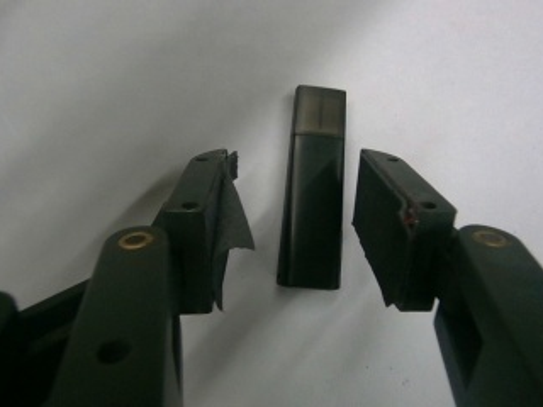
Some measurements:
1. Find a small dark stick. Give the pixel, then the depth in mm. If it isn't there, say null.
(311, 195), 109 mm
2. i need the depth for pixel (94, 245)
Relative to the camera, pixel (94, 245) sits at a depth of 110 mm.
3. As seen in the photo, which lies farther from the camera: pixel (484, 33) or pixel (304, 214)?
Of the two, pixel (484, 33) and pixel (304, 214), the farther is pixel (484, 33).
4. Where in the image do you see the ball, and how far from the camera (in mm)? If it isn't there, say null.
null
